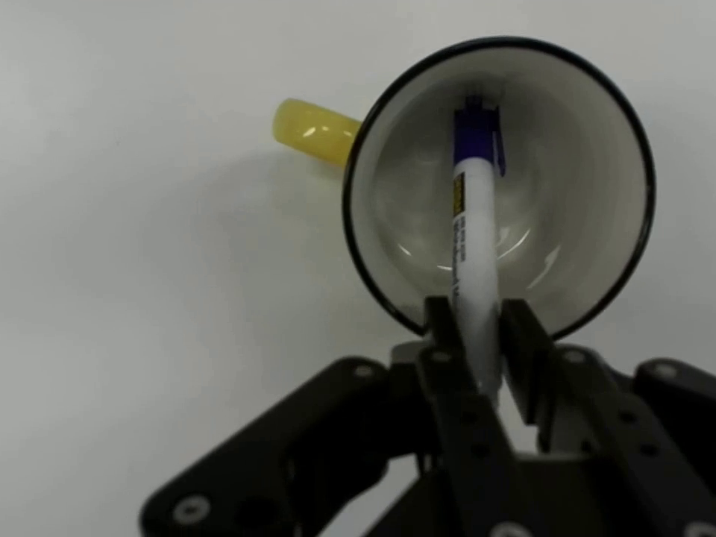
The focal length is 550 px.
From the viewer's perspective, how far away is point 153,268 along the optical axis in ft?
0.854

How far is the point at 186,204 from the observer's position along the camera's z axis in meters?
0.254

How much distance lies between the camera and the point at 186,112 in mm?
247

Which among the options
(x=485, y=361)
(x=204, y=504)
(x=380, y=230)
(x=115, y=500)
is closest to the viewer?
(x=204, y=504)

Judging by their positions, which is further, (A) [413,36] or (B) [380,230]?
(A) [413,36]

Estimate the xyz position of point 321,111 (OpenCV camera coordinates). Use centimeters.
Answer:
(-1.2, -5.4, 18.7)

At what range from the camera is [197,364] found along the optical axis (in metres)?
0.269

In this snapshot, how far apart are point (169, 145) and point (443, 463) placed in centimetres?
20.9

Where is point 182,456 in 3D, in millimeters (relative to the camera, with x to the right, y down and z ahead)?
(-88, 94, 278)

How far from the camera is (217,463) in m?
0.093

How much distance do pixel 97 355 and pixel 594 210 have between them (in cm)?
23.2

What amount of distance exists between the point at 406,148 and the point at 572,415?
0.151 metres

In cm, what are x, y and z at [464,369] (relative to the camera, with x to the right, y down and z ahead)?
(2.4, 2.3, 12.3)

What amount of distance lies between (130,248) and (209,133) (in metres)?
0.065

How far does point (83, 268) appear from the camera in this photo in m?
0.261

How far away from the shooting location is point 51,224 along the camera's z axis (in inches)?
10.15

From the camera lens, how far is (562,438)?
0.379 ft

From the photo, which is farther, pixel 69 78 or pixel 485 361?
pixel 69 78

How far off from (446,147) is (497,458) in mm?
172

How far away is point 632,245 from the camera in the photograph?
16.7cm

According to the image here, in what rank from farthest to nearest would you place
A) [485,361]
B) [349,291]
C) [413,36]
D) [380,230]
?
[349,291]
[413,36]
[380,230]
[485,361]

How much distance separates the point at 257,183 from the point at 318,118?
0.248 ft

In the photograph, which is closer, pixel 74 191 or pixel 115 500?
pixel 74 191
